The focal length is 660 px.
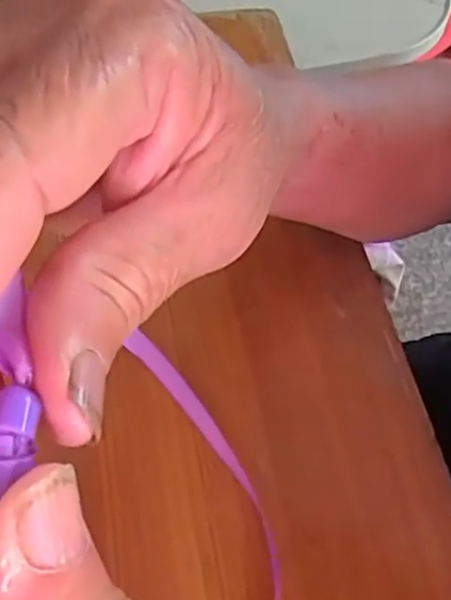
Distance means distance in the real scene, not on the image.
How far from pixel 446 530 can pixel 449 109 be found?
6.80 inches

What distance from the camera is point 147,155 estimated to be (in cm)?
12.9

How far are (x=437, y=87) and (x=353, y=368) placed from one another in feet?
0.43

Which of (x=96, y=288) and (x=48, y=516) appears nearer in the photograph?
(x=48, y=516)

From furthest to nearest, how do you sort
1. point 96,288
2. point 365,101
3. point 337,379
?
1. point 337,379
2. point 365,101
3. point 96,288

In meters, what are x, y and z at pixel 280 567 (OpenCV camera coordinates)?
(0.020, 0.098, 0.250)

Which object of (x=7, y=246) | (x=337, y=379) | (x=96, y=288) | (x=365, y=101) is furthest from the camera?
(x=337, y=379)

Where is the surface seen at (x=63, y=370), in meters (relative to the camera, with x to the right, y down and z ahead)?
(-0.027, 0.011, 0.108)

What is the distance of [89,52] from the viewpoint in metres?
0.11

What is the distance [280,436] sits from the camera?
0.27m

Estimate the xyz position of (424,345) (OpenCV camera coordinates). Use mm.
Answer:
(167, 38, 569)

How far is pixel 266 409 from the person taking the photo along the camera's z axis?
0.910 feet

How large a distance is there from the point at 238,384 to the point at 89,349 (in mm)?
170

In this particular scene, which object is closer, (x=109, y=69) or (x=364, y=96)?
(x=109, y=69)

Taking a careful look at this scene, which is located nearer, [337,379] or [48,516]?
[48,516]

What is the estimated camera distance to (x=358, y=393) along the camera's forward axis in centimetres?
28.8

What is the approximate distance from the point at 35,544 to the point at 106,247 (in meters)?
0.05

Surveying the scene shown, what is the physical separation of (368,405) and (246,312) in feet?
0.21

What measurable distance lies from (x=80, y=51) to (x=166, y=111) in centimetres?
2.1

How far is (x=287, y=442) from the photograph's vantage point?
27.2 cm

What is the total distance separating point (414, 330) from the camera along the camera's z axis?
1130 millimetres

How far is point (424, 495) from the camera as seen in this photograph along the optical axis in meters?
0.27

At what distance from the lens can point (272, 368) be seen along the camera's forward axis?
28.7 centimetres
